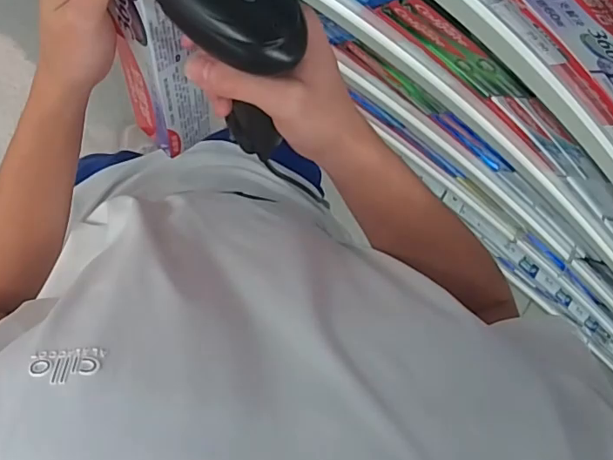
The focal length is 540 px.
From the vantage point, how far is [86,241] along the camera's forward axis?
1.255ft

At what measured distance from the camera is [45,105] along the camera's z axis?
316 mm

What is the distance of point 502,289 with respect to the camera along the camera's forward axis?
17.04 inches

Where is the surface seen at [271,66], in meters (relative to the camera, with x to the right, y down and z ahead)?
(-0.016, -0.084, 0.272)

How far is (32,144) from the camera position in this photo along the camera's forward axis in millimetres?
330

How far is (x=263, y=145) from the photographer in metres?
0.38

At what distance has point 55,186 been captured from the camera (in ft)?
1.20

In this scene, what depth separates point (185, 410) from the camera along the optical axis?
203 millimetres

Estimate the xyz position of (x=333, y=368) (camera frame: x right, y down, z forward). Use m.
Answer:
(0.014, 0.061, 0.237)

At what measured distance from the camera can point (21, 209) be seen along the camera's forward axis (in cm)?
35.6

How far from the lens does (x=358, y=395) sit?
223 millimetres

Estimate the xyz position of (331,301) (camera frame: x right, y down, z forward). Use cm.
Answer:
(1.4, 3.9, 29.5)
